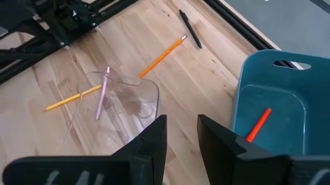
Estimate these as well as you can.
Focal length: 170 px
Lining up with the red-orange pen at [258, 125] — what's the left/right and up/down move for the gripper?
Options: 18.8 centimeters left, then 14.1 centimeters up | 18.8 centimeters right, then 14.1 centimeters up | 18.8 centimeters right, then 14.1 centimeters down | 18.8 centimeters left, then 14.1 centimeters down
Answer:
18.8 centimeters right, then 14.1 centimeters down
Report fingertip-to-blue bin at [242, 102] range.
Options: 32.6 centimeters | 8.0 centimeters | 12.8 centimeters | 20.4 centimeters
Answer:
32.6 centimeters
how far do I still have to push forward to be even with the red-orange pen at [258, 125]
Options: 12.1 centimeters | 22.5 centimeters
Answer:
22.5 centimeters
